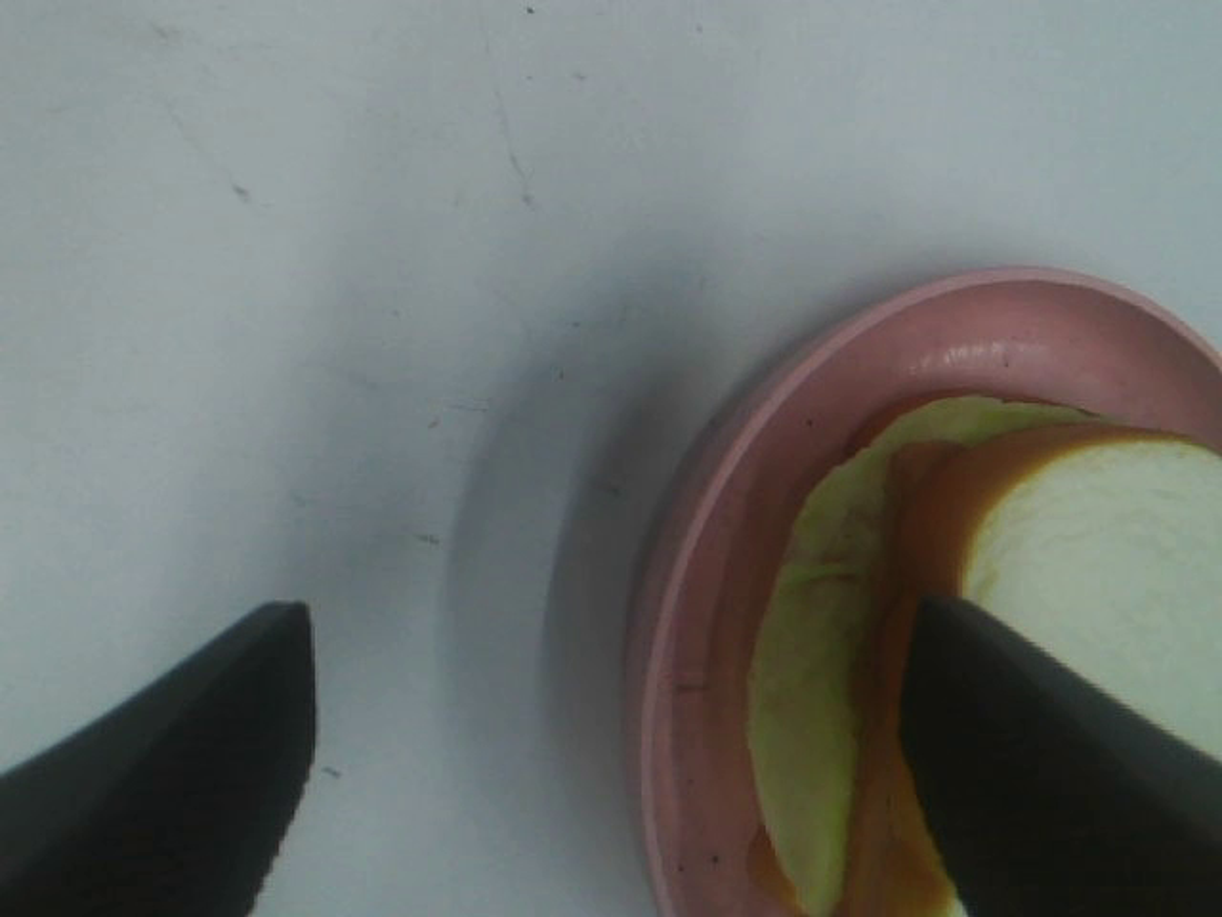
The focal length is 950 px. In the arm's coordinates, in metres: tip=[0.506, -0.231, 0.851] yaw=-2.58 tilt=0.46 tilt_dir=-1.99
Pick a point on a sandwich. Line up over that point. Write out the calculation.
Sandwich: pixel (1074, 570)
Going straight down, the gripper lands at: (428, 514)
Offset right in the picture ≈ 0.128 m
Offset up in the picture ≈ -0.011 m
Picture right, in the arm's axes = (cos(yaw), sin(yaw)) = (cos(-2.58), sin(-2.58)) = (-0.846, -0.533)
Picture up, in the arm's axes = (-sin(yaw), cos(yaw)) = (0.533, -0.846)
Move = offset right × picture right + offset up × picture up = 0.128 × (-0.846, -0.533) + (-0.011) × (0.533, -0.846) = (-0.114, -0.059) m
Target = tip + move = (0.506, -0.231) + (-0.114, -0.059) = (0.392, -0.290) m
Distance to move = √((-0.114)² + (-0.059)²) = 0.128 m
Lined up to begin with (within 0.02 m)? 0.128 ≥ 0.02, so no
